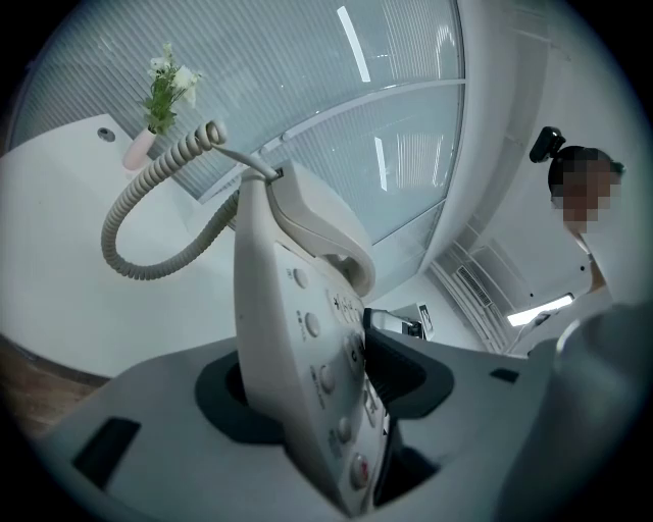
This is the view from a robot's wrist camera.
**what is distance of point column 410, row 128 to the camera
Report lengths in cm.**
65 centimeters.

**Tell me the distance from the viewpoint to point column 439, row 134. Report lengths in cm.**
73 centimeters.

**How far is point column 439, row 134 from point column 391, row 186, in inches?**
21 inches.

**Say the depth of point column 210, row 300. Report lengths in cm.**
34 centimeters.

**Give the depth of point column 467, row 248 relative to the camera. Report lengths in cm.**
262 centimeters.

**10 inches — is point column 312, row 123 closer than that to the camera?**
No.

